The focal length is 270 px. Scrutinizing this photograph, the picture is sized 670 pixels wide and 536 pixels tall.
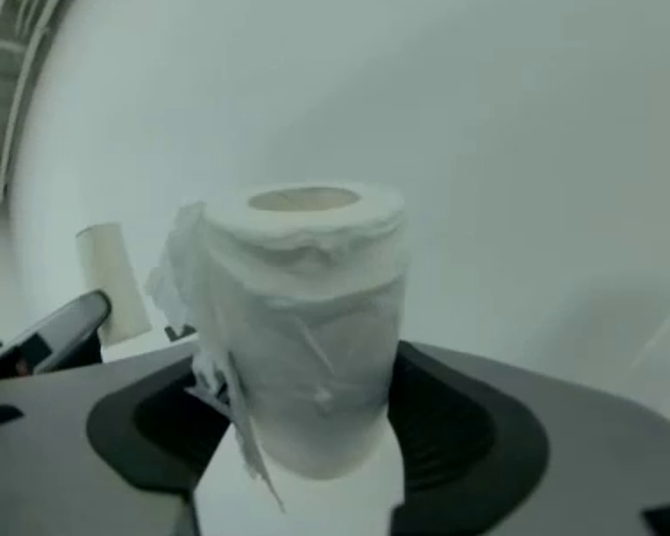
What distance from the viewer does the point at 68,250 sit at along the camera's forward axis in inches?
23.88

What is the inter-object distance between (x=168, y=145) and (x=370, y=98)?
0.33m

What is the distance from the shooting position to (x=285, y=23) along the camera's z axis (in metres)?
0.25

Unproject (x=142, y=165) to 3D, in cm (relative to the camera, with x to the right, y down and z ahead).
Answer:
(-35.1, -17.4, 38.7)

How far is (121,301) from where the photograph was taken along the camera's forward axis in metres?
0.19

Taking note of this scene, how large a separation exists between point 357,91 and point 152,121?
0.37 m

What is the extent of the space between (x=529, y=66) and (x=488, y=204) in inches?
5.92

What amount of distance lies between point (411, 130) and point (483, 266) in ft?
0.51

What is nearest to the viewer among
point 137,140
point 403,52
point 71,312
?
point 71,312

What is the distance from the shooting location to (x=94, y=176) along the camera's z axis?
0.46 metres

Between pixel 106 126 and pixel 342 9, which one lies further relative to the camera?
pixel 106 126

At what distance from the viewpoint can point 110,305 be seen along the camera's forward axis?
182mm

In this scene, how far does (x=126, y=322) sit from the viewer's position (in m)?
0.19

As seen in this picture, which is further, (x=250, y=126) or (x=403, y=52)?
(x=250, y=126)

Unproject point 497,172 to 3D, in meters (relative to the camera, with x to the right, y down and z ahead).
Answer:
(0.161, -0.086, 0.229)

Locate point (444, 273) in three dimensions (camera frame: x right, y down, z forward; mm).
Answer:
(113, 8, 272)

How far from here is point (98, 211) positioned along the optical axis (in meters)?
0.48

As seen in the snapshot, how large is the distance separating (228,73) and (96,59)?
55.1 centimetres

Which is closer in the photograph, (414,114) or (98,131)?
(414,114)

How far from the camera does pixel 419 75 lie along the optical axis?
0.735 feet

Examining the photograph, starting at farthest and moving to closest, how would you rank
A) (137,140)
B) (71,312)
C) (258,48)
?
(137,140), (258,48), (71,312)

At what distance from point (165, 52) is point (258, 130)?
28.8 cm

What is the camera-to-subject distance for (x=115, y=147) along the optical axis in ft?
1.35
